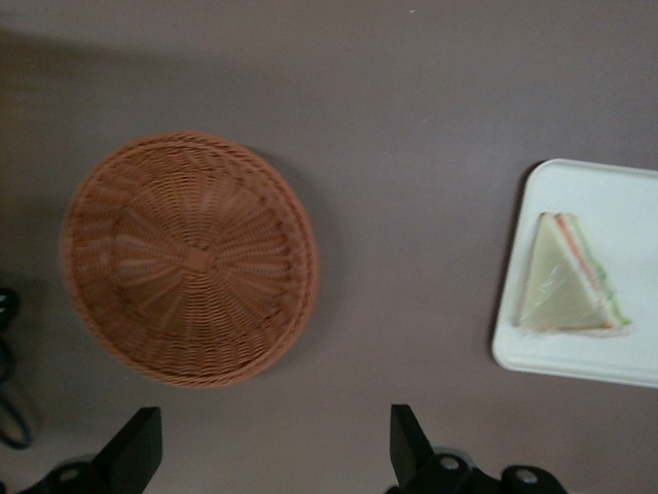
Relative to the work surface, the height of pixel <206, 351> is 0.9 inches.
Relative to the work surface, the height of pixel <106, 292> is 1.2 inches.
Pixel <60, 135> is 0.0 inches above the work surface.
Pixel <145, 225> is 0.6 inches above the work surface.
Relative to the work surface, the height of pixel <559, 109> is 0.0 inches.
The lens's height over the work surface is 19.2 inches.
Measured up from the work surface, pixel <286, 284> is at 0.7 inches.
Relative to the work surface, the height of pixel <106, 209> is 1.3 inches.
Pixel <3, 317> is 0.6 inches above the work surface.
